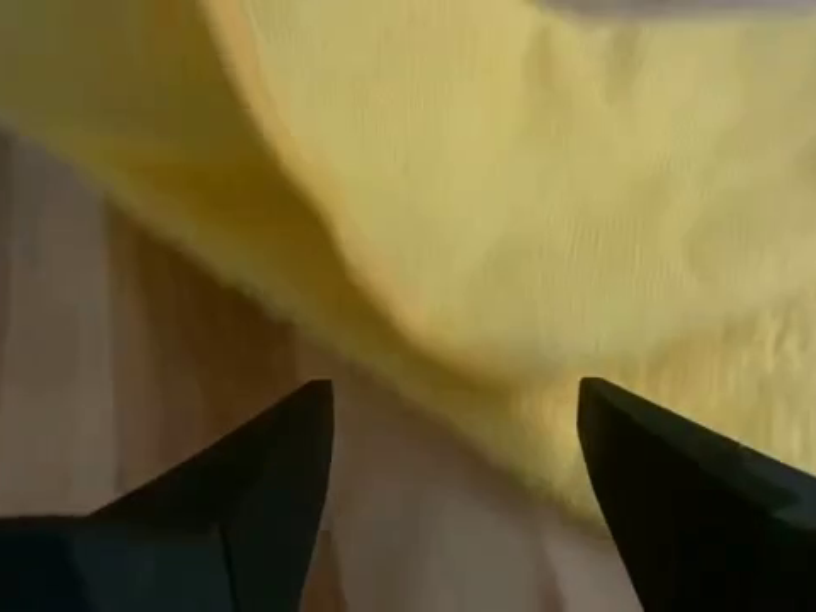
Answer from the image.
<question>What side-to-side motion aligns the claw with the yellow towel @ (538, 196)?</question>
<answer>right by 1.0 inches</answer>
<question>How much farther forward along the approach axis is the yellow towel than the fingertips?</question>
<answer>approx. 2.2 inches</answer>
<question>Based on the wrist camera, what up or down move of the end effector aligns it with the yellow towel?</question>
<answer>up by 1.2 inches</answer>
